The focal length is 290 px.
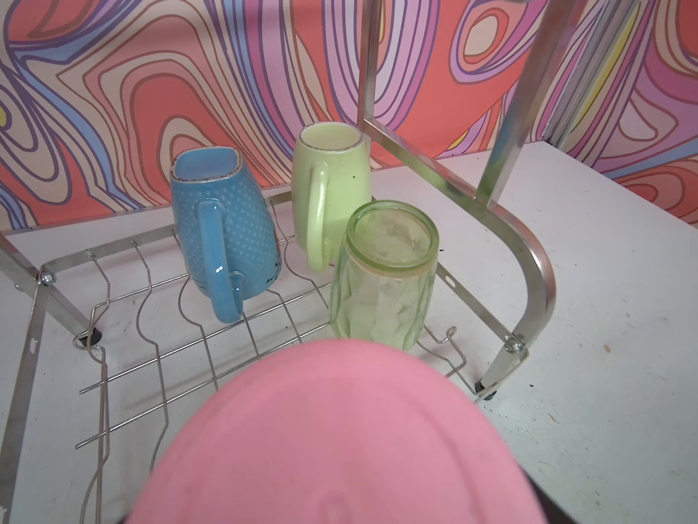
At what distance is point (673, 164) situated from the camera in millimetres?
506

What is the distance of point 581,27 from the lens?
0.534 metres

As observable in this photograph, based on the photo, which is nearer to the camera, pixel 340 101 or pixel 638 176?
pixel 340 101

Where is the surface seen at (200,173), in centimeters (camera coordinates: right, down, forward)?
(-10.5, -5.8, 20.4)

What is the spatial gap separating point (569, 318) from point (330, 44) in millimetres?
453

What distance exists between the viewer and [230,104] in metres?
0.415

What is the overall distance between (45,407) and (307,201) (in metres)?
0.275

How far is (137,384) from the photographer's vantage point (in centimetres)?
26.2

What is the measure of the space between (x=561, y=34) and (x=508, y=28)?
479mm

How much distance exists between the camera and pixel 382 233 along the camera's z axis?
0.634 feet

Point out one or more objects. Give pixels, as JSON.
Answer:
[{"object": "pink cup", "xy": [333, 431]}]

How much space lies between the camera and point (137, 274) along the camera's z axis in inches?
13.64

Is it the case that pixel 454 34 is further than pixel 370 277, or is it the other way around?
pixel 454 34

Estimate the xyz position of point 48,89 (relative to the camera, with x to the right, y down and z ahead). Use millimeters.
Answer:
(-355, -190, 338)

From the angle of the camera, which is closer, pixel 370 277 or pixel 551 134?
pixel 370 277

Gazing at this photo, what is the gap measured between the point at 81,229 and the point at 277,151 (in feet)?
0.957

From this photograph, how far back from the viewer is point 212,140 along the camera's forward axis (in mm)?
435

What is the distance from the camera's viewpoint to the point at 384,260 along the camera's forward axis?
17.9 centimetres
